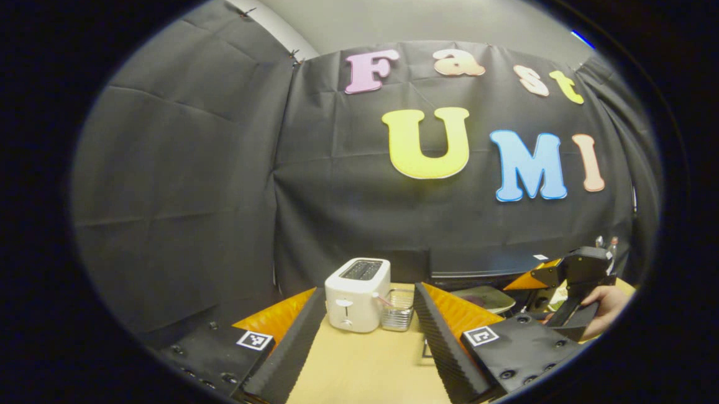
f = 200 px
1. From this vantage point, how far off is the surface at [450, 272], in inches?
It's 14.9 in away.
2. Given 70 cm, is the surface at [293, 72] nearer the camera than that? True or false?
false
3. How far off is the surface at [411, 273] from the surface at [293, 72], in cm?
About 147.1 cm.
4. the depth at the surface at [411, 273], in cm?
Depth: 71.7 cm.
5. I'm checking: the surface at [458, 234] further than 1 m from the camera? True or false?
false
